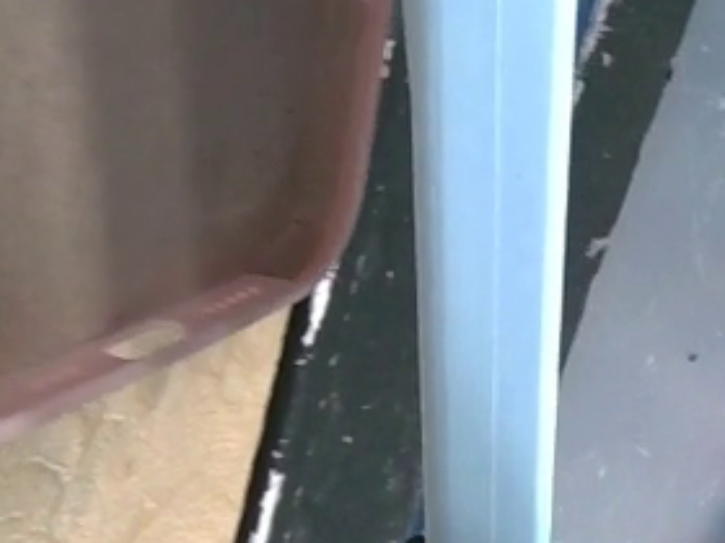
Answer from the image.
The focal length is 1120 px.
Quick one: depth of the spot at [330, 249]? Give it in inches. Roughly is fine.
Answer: ~6 in
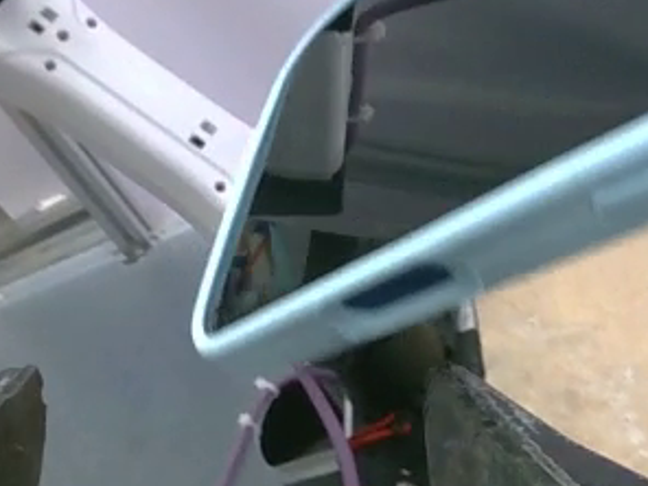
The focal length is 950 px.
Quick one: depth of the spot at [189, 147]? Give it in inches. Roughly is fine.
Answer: ~19 in
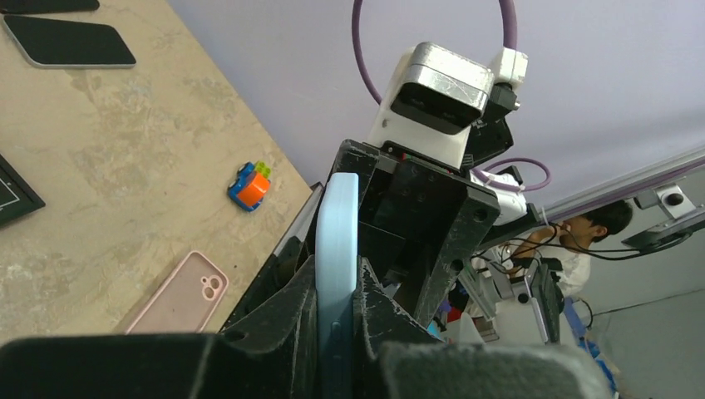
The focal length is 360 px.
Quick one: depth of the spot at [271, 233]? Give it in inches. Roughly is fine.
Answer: ~27 in
